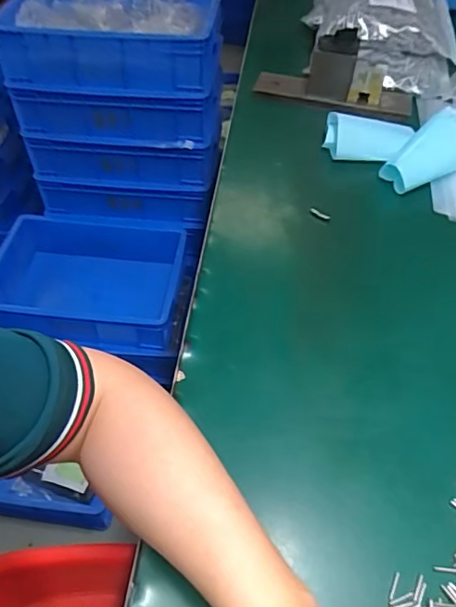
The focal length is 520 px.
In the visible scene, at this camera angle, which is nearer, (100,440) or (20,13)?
(100,440)

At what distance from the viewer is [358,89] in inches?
27.78

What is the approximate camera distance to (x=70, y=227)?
1.255m

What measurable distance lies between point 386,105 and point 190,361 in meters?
0.498

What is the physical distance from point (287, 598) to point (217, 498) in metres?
0.065

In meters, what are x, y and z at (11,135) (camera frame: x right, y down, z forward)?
(-0.616, -0.475, 1.498)

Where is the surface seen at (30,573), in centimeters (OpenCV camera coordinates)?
(-16.9, 23.0, 41.8)

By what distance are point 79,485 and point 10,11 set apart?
0.936m

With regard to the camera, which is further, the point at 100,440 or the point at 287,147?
the point at 287,147

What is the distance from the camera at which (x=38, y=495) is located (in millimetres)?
1003

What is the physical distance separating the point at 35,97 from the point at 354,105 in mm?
655

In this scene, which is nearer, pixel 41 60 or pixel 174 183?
pixel 41 60

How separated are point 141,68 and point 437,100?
54.7 cm

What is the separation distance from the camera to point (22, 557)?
374 mm

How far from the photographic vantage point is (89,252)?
128.2 centimetres

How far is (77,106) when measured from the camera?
1.053 m

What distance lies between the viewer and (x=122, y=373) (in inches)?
13.83

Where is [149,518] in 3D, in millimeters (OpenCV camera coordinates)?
(-46, 127, 294)

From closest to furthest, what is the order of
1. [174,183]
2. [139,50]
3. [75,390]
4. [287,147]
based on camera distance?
[75,390] → [287,147] → [139,50] → [174,183]

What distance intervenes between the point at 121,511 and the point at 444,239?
0.462 m

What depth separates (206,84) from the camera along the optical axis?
1.033 metres

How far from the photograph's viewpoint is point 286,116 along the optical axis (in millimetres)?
709

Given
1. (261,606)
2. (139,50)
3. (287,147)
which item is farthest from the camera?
(139,50)
